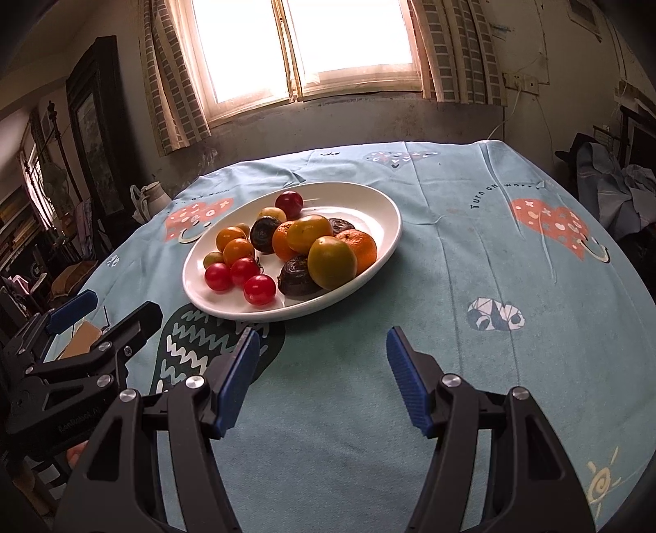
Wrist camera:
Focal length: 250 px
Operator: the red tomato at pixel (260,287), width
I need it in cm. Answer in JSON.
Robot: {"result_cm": 2.9}
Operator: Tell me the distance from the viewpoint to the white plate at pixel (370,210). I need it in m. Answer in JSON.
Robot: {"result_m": 0.303}
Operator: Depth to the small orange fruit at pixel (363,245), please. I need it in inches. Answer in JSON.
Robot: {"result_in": 8.6}
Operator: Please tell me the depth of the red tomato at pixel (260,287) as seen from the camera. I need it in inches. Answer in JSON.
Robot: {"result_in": 8.5}
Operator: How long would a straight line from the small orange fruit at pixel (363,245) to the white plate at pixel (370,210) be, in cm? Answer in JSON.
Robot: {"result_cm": 10.3}
